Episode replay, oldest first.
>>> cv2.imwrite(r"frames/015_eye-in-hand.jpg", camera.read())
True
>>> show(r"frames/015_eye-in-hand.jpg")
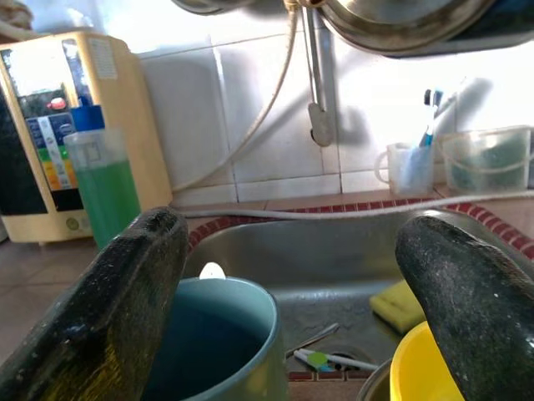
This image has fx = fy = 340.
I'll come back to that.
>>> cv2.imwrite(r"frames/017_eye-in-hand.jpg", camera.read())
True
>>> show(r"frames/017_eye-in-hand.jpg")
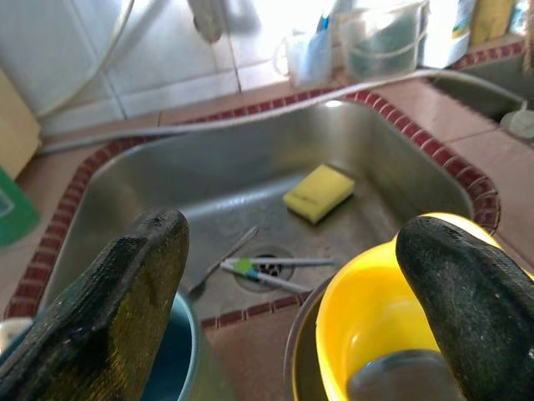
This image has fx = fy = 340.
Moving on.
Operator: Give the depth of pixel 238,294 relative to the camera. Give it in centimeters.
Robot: 44.6 cm.
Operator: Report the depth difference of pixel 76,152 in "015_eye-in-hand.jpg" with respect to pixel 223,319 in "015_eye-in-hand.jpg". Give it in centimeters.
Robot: 18.1 cm.
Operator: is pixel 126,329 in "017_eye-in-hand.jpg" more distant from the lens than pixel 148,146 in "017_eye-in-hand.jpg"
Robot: No.
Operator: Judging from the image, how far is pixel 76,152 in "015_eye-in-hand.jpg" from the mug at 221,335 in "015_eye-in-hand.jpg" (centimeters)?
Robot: 28.7 cm.
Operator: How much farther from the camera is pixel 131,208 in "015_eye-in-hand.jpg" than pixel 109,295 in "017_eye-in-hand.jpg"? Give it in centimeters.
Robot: 33.4 cm.
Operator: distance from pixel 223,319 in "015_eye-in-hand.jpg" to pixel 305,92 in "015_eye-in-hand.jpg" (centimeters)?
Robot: 46.9 cm.
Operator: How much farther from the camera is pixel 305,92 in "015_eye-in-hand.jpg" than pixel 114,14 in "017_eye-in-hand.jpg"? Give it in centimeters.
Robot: 11.0 cm.
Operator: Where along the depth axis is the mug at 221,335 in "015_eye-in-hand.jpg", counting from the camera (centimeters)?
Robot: 18.2 cm.
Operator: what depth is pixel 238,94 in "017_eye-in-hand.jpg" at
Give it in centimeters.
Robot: 54.9 cm.
